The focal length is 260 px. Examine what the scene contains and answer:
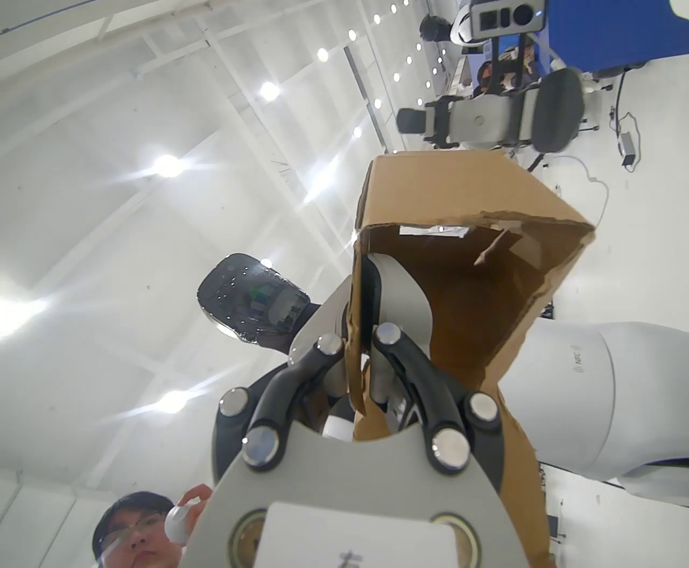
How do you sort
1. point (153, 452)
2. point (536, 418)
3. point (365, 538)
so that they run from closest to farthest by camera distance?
point (365, 538), point (536, 418), point (153, 452)

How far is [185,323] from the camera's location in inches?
148.83

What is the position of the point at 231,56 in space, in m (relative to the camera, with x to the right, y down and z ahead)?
(-1.930, -3.428, 3.807)

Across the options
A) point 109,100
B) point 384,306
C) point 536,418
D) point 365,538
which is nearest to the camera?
point 365,538

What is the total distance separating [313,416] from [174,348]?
4676 millimetres

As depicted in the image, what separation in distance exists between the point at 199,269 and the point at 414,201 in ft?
14.44

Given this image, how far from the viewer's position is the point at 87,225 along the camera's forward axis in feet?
9.68

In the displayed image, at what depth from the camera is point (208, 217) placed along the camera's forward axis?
151.24 inches

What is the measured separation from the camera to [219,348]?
13.408 feet

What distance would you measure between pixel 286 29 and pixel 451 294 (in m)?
6.10

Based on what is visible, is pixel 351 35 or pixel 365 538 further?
pixel 351 35

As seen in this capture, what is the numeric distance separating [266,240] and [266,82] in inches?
105.22

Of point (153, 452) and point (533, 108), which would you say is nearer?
point (533, 108)

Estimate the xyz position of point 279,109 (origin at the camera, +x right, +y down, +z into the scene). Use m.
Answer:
(-1.282, -2.863, 4.375)

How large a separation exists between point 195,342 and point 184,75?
3.92m

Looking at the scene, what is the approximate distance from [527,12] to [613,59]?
1.16 metres

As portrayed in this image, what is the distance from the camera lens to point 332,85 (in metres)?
4.96

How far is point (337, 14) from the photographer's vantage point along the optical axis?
4807 mm

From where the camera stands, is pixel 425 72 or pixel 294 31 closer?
pixel 294 31

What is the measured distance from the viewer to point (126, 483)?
3589mm

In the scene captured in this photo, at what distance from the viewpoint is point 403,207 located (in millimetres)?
101

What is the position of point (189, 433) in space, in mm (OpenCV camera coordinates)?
(-2675, 2588, 3989)

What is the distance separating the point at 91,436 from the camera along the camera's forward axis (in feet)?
10.78
